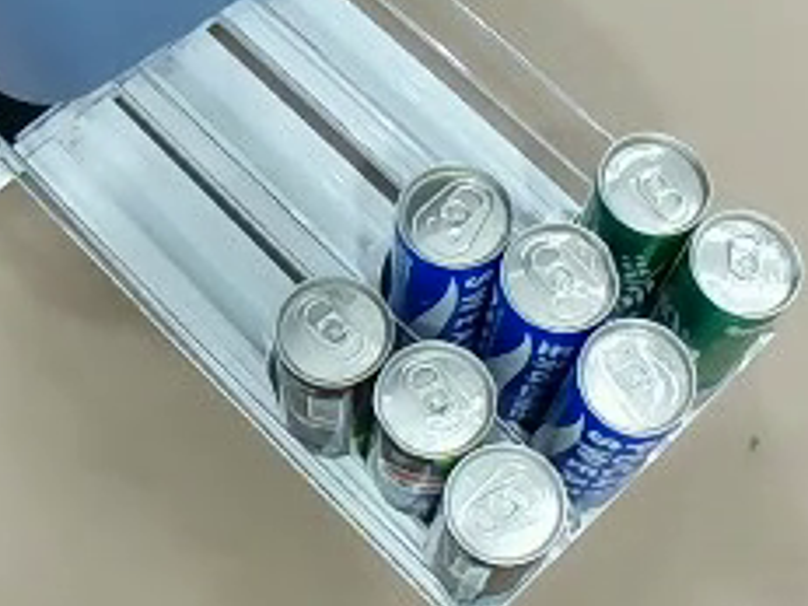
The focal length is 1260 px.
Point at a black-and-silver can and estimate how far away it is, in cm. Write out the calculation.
Pixel: (337, 331)
Edge pixels: (275, 350), (373, 378)
Apparent span = sqrt((373 - 275)^2 + (378 - 350)^2) = 102 px
True span: about 4.3 cm
Depth = focal length * true span / apparent span = 1260 * 4.3 / 102 = 53.1 cm
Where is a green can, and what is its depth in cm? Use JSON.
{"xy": [739, 274], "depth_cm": 53.3}
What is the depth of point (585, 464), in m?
0.561
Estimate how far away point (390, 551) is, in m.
0.633
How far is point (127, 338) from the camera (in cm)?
66.4
